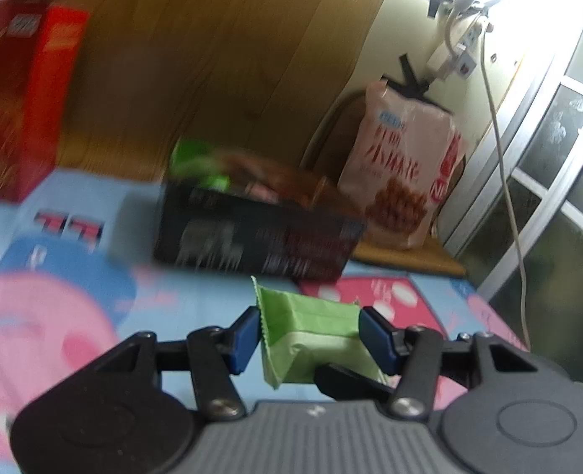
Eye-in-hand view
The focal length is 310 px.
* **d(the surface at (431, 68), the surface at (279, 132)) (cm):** 28.3
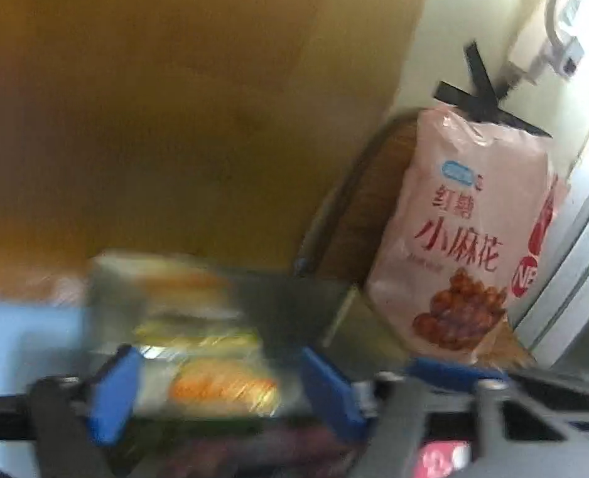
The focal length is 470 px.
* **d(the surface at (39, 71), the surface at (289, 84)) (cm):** 17.3
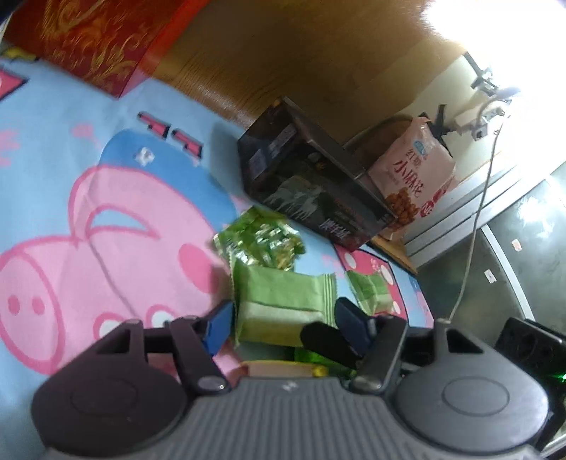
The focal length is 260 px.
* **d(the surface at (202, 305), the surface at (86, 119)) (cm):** 17.7
